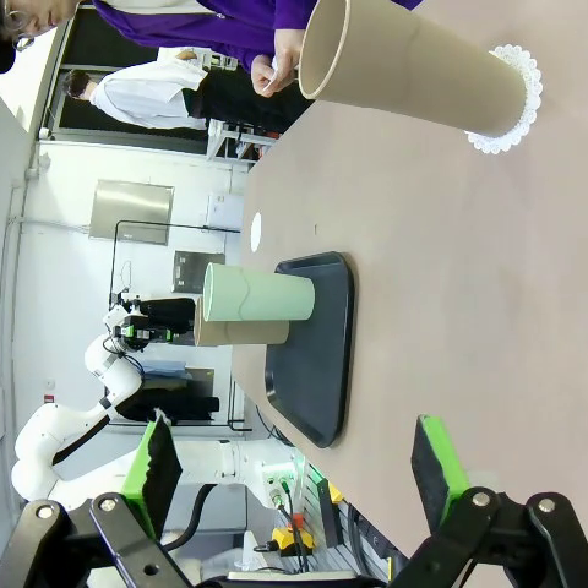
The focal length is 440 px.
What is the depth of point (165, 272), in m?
4.284
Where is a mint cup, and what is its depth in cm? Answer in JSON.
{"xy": [238, 293], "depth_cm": 61.9}
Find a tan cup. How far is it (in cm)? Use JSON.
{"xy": [371, 54], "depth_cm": 22.9}
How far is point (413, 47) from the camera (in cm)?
23.2
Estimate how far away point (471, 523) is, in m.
0.083
